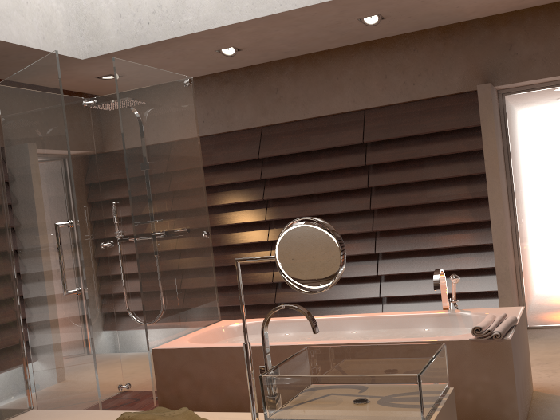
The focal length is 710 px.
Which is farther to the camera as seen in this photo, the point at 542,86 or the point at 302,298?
the point at 302,298

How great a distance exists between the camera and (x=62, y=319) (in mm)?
4026

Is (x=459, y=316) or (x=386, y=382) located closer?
(x=386, y=382)

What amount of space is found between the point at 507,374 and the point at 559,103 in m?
3.16

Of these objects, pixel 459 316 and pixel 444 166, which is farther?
pixel 444 166

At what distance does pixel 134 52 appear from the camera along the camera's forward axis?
5.25 metres

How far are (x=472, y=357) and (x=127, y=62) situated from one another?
255 centimetres

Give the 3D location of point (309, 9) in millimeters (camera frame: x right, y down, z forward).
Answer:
(194, -1308, 4668)

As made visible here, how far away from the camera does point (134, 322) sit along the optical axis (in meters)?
5.19

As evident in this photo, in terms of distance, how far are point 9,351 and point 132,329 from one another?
9.19ft

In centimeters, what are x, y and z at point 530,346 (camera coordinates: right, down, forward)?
(187, 102, 527)

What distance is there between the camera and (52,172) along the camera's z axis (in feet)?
12.9

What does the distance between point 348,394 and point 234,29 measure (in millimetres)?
3708

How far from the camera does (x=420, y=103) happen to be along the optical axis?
19.6ft

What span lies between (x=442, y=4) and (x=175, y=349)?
2943mm

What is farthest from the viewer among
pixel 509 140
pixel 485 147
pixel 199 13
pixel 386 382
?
pixel 509 140

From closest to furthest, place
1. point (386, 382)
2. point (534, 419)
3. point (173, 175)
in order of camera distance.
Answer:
point (386, 382), point (534, 419), point (173, 175)

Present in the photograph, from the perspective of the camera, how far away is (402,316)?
14.2 ft

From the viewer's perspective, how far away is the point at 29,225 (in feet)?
14.0

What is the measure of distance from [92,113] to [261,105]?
1.73 meters

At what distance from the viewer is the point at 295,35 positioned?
17.5ft

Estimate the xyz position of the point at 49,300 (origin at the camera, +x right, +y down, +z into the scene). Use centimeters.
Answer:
(-136, 54, 413)

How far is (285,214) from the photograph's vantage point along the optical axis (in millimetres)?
6340
